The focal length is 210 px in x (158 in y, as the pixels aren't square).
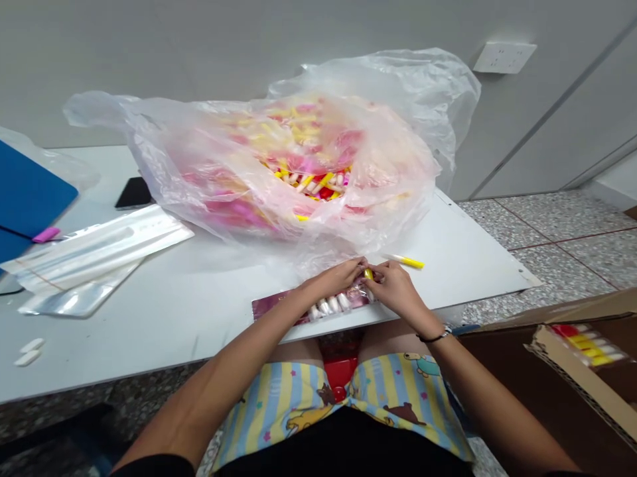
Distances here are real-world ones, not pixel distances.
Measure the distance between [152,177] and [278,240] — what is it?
0.714ft

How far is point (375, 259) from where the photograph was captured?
417 millimetres

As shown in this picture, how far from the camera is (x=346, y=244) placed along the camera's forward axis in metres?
0.339

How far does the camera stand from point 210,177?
0.350 metres

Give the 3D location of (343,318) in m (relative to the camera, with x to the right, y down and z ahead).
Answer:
(0.041, 0.175, 0.343)

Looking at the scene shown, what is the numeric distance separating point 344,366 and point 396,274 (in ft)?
1.097

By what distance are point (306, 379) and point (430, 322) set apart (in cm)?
25.9

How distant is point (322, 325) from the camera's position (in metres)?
0.335

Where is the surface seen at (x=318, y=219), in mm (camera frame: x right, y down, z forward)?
(0, -37, 303)

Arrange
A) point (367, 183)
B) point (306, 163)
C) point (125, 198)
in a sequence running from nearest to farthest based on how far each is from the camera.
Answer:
point (367, 183), point (306, 163), point (125, 198)

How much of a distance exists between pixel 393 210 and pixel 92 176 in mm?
828

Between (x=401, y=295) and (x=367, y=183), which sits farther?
(x=367, y=183)

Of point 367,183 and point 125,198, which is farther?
point 125,198

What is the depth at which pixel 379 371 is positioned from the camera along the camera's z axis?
0.364 m

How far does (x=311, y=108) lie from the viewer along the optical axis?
552 mm

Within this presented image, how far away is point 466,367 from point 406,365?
0.513 feet

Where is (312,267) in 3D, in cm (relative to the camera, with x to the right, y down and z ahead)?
(-0.8, 6.0, 32.7)

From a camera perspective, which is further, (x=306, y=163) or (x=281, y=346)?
(x=306, y=163)

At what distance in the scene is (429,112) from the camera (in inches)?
18.68

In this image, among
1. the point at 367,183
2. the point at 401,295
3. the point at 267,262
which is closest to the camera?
the point at 401,295

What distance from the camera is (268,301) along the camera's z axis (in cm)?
35.8

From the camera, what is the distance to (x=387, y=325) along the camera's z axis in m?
0.416

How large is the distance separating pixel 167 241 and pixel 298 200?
292mm
